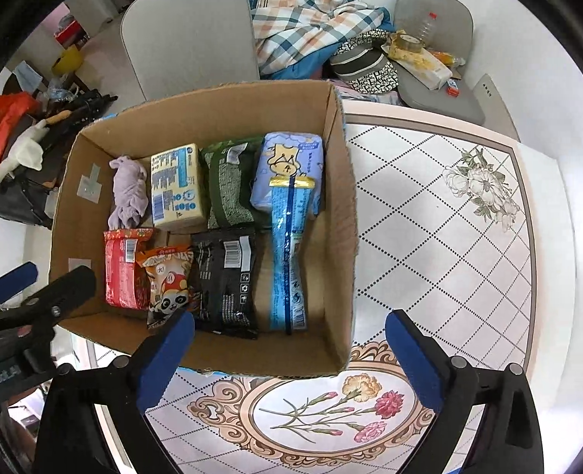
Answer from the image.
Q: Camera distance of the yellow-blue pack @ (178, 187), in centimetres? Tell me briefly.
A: The z-distance from the camera to the yellow-blue pack @ (178, 187) is 23.0 centimetres.
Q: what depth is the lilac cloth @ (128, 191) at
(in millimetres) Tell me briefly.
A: Seen from the camera, the lilac cloth @ (128, 191) lies at a depth of 236 millimetres.
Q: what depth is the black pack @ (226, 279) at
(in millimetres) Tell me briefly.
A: Looking through the camera, the black pack @ (226, 279) is about 233 millimetres away.
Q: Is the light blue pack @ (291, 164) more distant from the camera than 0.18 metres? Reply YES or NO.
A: YES
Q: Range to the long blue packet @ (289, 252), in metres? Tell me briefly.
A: The long blue packet @ (289, 252) is at a depth of 0.215 metres.
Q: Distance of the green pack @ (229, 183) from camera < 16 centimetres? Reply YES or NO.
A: NO
